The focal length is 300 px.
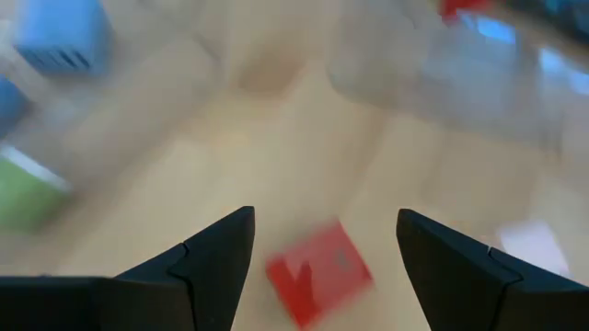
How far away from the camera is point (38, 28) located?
21.8 cm

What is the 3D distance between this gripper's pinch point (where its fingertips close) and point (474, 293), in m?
0.053

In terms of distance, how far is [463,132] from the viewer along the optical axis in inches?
11.08

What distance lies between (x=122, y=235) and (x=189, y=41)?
0.587 feet

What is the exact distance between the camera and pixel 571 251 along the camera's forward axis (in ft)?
0.814

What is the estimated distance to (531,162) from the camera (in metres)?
0.280

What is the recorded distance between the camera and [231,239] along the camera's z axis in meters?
0.081

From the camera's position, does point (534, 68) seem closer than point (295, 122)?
No

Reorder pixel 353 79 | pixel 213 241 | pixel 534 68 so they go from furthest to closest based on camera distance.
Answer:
pixel 534 68, pixel 353 79, pixel 213 241

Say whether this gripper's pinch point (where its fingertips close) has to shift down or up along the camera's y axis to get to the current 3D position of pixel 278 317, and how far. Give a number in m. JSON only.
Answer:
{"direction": "down", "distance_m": 0.078}

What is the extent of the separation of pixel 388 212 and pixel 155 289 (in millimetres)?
212

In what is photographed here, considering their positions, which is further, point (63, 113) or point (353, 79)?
point (353, 79)

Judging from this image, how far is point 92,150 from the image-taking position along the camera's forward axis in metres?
0.217

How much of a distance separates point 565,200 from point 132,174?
36.9 cm

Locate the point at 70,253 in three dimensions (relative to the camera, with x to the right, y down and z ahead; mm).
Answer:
(-145, 54, 188)

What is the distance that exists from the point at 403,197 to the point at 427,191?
0.024 metres

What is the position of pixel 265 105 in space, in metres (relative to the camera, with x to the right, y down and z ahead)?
(-0.027, -0.055, 0.258)

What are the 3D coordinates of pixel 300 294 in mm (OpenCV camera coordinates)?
(2, 75, 177)

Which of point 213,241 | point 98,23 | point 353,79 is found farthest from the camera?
point 353,79

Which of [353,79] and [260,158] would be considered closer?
[260,158]

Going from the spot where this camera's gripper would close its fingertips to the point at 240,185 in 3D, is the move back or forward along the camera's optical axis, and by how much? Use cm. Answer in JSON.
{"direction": "forward", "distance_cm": 11.6}

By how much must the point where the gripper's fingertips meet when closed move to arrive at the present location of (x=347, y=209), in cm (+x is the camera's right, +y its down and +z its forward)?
(2.9, 1.3, 12.2)

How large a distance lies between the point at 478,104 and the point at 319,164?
185mm

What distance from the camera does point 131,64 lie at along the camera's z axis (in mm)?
252

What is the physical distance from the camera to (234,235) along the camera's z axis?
83mm

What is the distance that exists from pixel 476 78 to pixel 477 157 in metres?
0.098

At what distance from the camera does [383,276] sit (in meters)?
0.215
